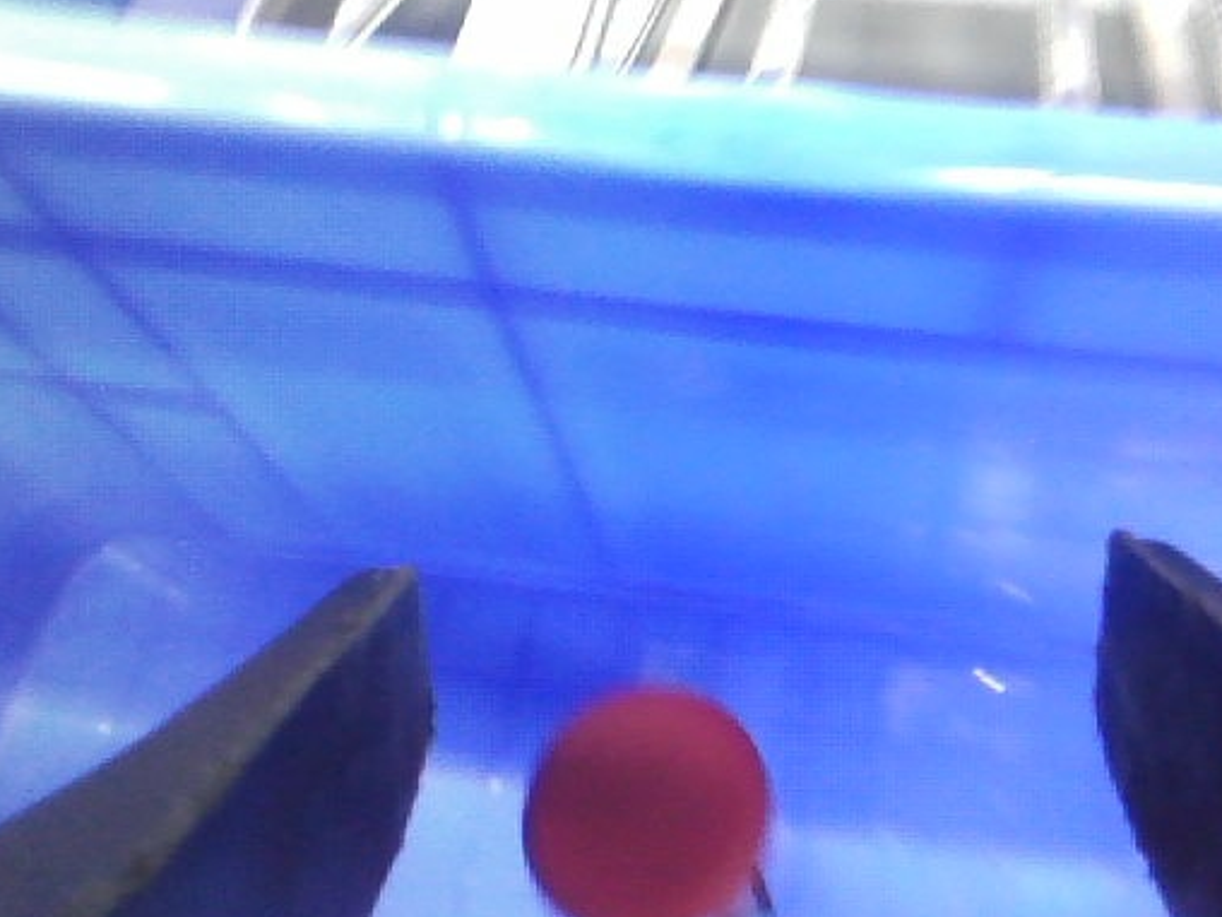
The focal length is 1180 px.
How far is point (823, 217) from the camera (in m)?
0.152
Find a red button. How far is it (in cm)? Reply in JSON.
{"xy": [645, 802], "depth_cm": 18.9}
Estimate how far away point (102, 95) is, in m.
0.157
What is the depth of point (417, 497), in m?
0.247
